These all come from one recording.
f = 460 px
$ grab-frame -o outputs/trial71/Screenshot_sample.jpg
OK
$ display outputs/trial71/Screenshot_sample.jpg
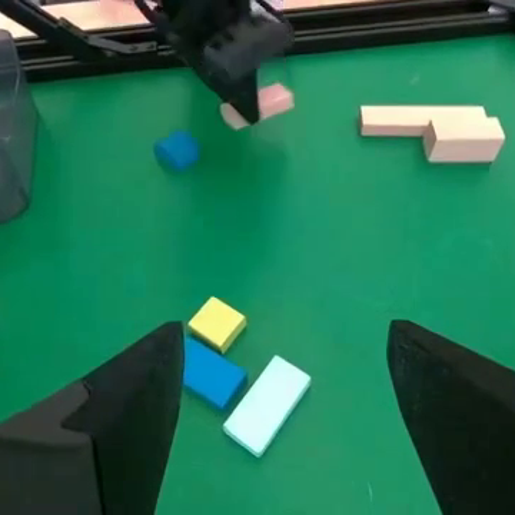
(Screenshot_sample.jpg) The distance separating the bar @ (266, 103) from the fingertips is 35.9 centimetres.
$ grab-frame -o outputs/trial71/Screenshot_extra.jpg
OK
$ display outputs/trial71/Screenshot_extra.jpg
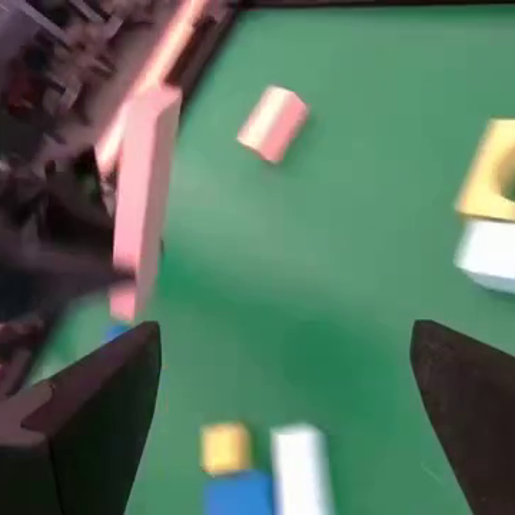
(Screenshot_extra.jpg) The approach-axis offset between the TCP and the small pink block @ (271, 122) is 33.7 centimetres.
